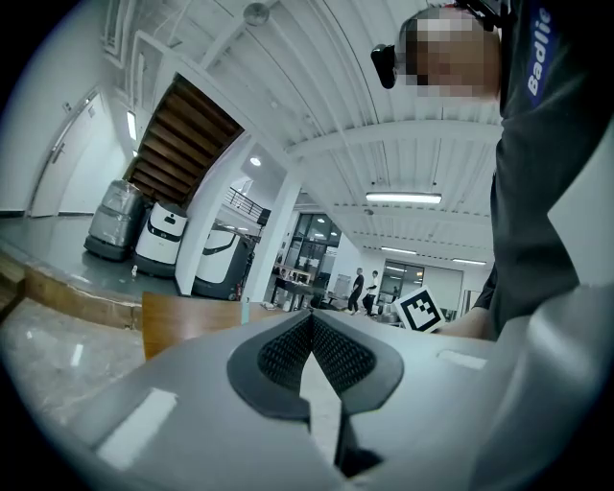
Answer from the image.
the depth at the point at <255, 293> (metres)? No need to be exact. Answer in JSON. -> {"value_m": 1.9}
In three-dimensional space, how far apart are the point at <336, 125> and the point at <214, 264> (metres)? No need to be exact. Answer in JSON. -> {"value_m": 2.3}
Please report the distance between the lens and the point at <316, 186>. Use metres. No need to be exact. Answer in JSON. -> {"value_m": 2.8}
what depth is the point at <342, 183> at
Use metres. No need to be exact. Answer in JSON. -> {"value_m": 2.6}
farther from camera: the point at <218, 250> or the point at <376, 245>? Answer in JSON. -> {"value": "point at <376, 245>"}
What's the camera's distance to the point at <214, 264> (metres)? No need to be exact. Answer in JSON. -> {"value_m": 1.8}
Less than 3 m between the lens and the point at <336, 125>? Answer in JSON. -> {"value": true}
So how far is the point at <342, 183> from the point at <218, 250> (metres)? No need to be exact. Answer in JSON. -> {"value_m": 2.4}
